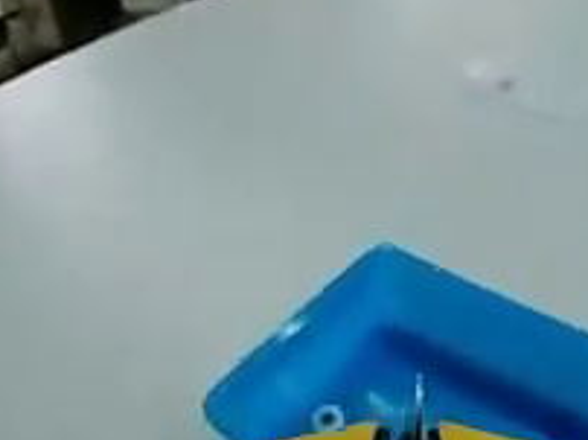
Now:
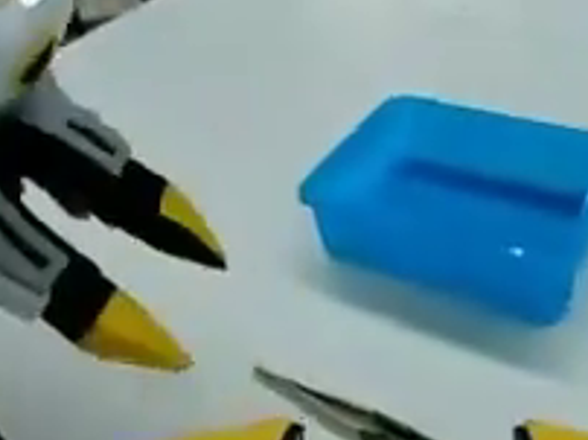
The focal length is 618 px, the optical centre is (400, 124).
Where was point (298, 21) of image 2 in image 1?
[307, 74]
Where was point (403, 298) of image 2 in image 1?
out of view
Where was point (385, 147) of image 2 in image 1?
[358, 316]
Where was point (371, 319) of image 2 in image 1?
out of view
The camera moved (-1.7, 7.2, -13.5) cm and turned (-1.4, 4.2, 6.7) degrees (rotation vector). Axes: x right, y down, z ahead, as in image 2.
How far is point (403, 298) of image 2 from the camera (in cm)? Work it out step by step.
Match in image 1: out of view, so can't triangulate
Depth by eye ≈ 35.1 cm
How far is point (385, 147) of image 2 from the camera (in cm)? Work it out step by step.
Match in image 1: (358, 316)
Lens distortion: small
Corrected for the turn = (358, 316) rotated by (1.4, -4.2, -6.7) degrees = (335, 307)
Shift in y = 307 - 147 = 160 px
Pixels from centre = 307 - 124 = 183 px
Depth = (focal length · move down - pixels from centre · move ahead) / shift = (618 · 7.2 - 183 · (-13.5)) / 160 = (4449.6 - (-2470.5)) / 160 = 6920.1 / 160 = 43.3 cm
